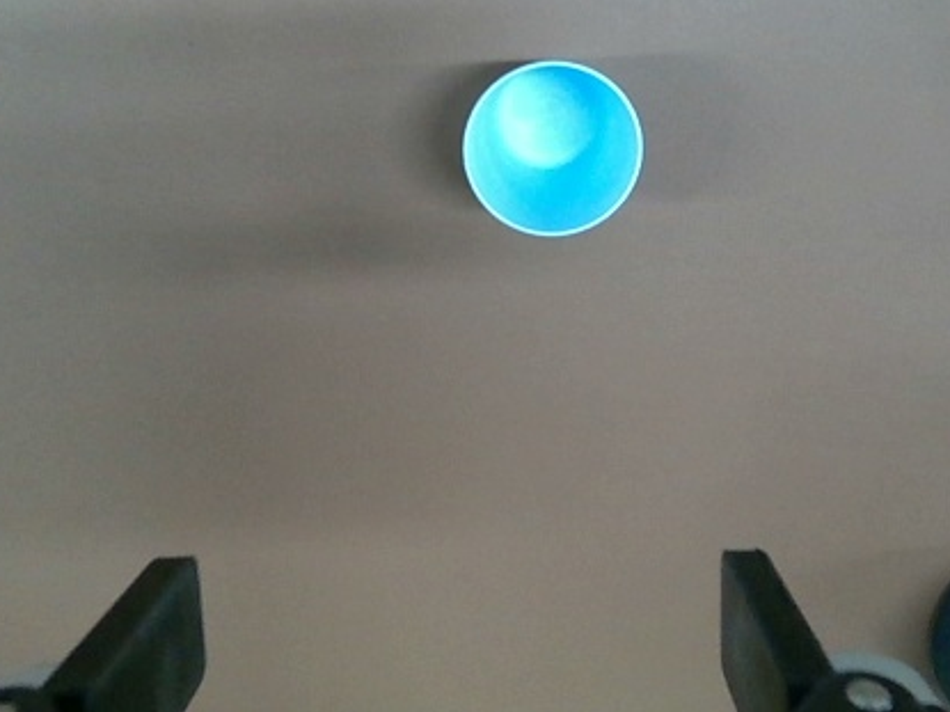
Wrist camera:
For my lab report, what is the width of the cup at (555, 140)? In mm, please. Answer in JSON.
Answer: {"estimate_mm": 84}
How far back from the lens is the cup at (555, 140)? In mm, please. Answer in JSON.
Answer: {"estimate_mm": 450}
